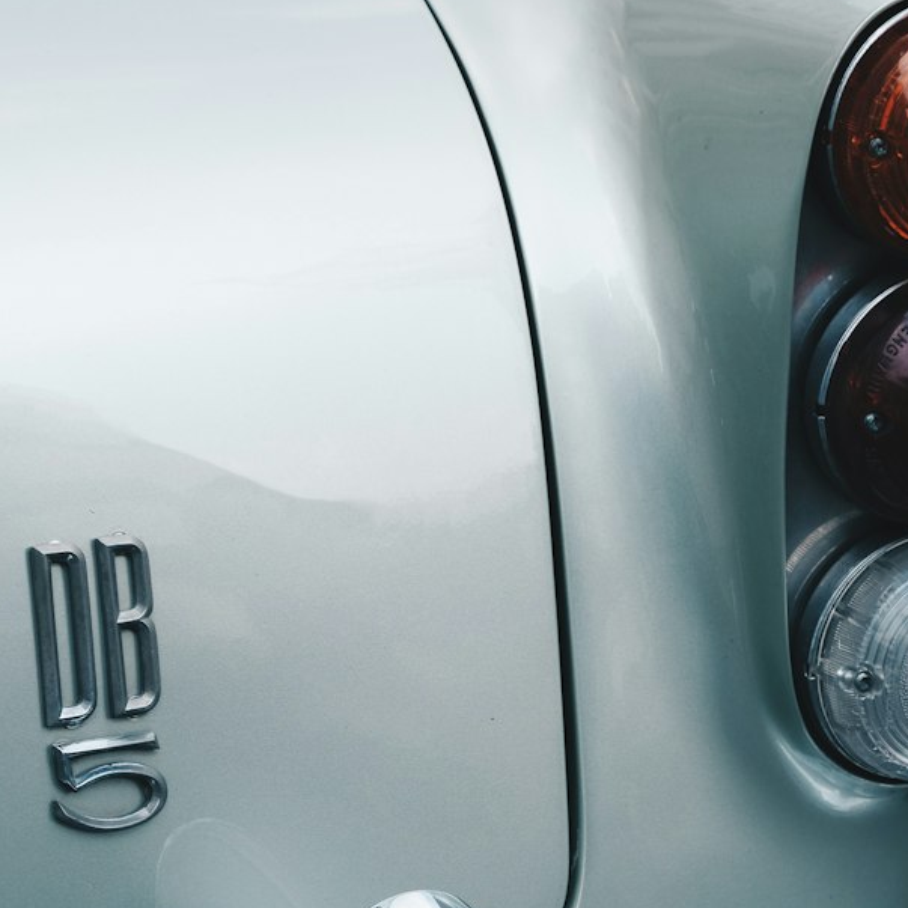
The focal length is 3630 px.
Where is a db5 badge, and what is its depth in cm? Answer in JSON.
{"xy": [82, 670], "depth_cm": 97.5}
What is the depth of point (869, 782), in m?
1.095
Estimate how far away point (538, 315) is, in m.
1.024
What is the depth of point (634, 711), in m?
1.055
